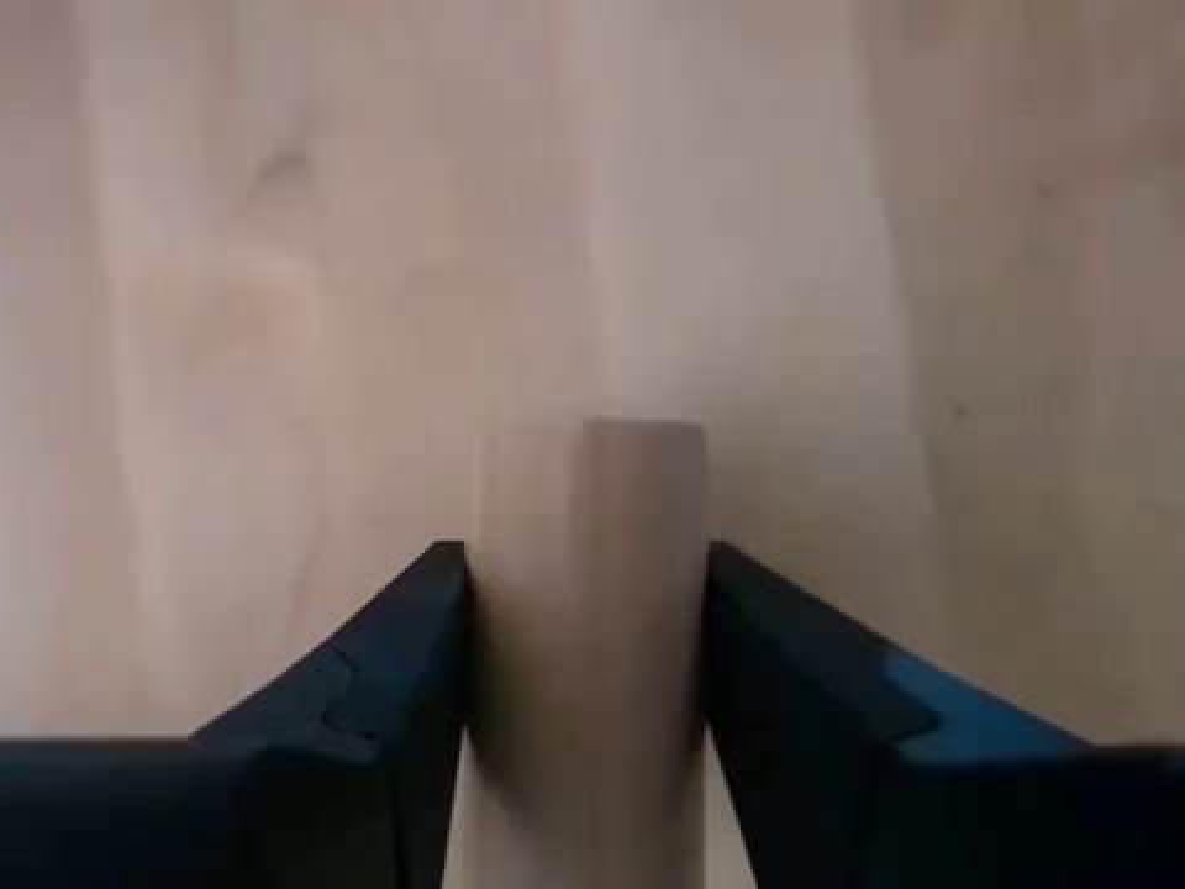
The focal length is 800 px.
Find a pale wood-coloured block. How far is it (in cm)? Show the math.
Position in the image: (591, 618)
Edges: (479, 651), (697, 654)
Apparent size = √((697 − 479)² + (654 − 651)²) = 218 px
Real size ≈ 2.4 cm
Depth = focal length × real size ÷ apparent size = 800 × 2.4 ÷ 218 = 8.8 cm
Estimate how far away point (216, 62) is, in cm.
15.1
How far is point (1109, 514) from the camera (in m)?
0.114
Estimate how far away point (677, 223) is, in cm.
13.0
